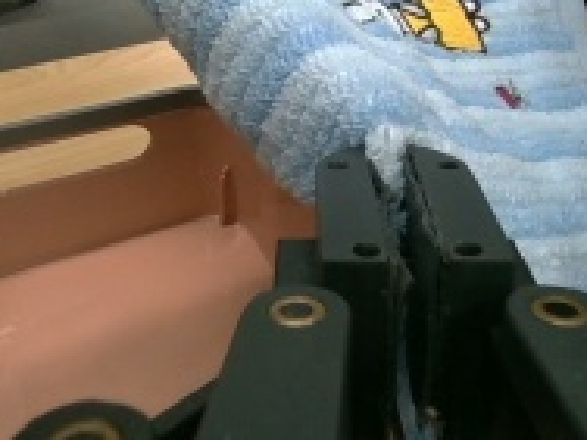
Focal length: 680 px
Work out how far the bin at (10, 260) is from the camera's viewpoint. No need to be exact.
Roughly 14 inches.

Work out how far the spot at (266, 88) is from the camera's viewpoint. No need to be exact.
Roughly 5 inches.

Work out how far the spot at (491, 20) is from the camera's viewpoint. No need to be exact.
Roughly 7 inches.

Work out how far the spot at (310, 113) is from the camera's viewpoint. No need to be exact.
Roughly 5 inches.

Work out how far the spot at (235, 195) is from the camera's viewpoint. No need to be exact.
Roughly 15 inches.

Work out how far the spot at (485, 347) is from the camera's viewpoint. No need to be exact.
Roughly 3 inches.

